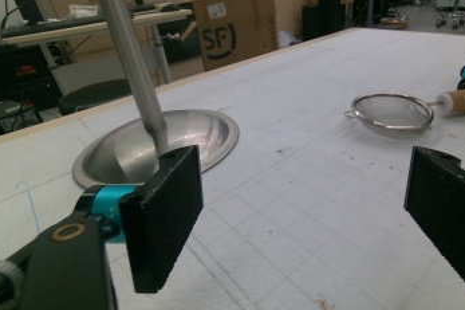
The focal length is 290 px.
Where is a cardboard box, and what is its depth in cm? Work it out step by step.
Location: (235, 18)
Edge pixels: (199, 36), (274, 23)
Span in pixels = sqrt((274 - 199)**2 + (36 - 23)**2) = 76 px
Actual span ~ 49.6 cm
Depth = focal length * actual span / span in pixels = 290 * 49.6 / 76 = 189.3 cm
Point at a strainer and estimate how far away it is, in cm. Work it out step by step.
Location: (395, 113)
Edge pixels: (353, 101), (428, 126)
Span in pixels = sqrt((428 - 353)**2 + (126 - 101)**2) = 79 px
Actual span ~ 7.4 cm
Depth = focal length * actual span / span in pixels = 290 * 7.4 / 79 = 27.2 cm
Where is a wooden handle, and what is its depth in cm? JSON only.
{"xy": [458, 99], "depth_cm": 26.9}
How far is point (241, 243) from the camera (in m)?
0.17
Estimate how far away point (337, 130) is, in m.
0.27
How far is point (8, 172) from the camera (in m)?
0.26
